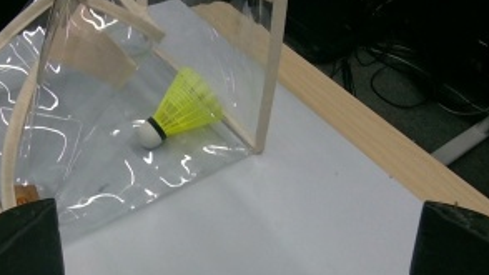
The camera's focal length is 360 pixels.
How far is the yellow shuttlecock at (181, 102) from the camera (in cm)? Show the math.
True span ≈ 8.8 cm
Edge pixels: (133, 123), (210, 90)
Span in the image = sqrt((210 - 133)^2 + (123 - 90)^2) = 84 px
Distance = focal length * true span / span in the image = 360 * 8.8 / 84 = 37.7 cm
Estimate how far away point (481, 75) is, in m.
1.60
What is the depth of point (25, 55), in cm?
35.3
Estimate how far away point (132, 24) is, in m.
0.29
